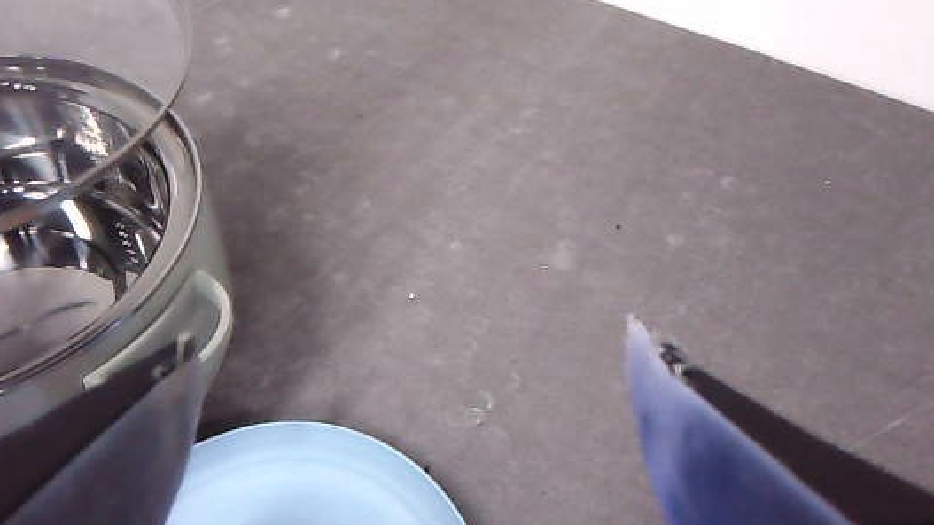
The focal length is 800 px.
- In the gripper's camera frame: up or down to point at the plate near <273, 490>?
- Down
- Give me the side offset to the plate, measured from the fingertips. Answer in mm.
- Left by 77mm
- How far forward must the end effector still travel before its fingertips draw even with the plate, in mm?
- 226mm
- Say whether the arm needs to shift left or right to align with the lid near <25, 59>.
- Left
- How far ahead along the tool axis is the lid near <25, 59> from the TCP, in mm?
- 323mm
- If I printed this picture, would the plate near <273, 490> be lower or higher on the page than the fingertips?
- Lower
